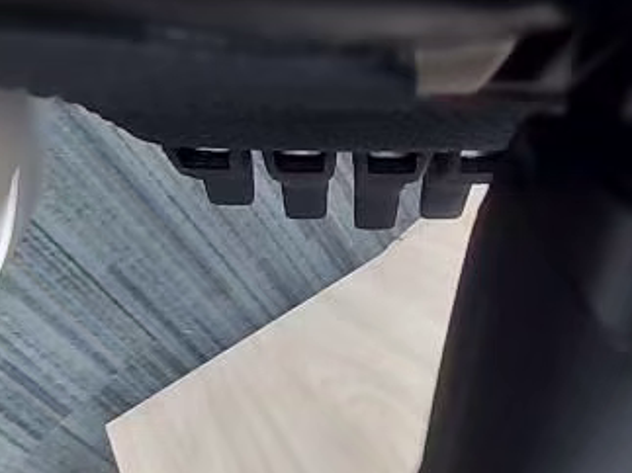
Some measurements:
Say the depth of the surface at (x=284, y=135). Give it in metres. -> It's roughly 0.084 metres from the lens.
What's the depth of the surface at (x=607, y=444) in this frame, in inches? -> It's about 1.7 inches away.
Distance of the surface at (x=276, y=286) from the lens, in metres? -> Depth: 0.721 metres.
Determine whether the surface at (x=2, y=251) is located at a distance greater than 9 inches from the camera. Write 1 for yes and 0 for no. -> 0
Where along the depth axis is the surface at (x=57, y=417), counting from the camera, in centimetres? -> 64.1 centimetres.
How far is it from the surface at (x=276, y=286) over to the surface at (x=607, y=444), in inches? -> That's roughly 26.9 inches.
